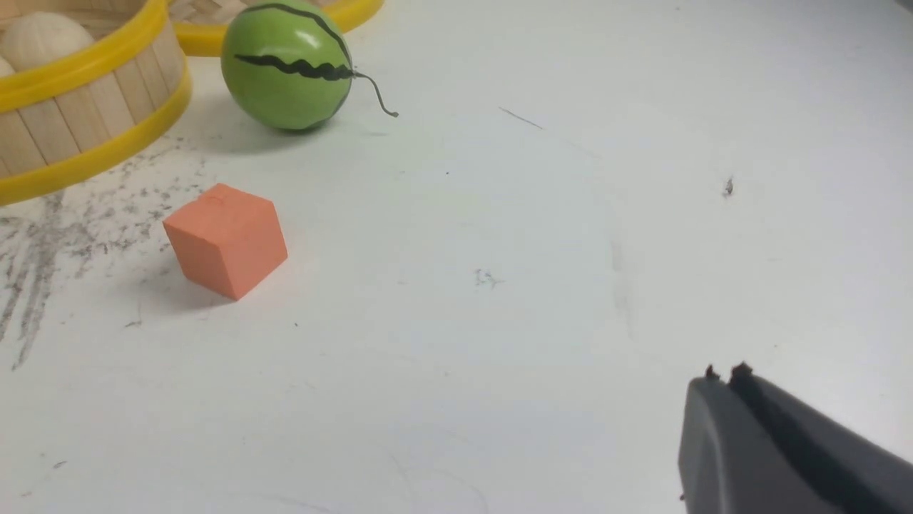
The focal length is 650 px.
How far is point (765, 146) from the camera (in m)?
0.389
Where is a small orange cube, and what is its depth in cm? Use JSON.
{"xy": [227, 239], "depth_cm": 28.5}
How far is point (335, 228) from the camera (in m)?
0.343
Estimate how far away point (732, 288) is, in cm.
30.3
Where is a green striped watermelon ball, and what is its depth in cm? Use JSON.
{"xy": [285, 68], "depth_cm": 36.3}
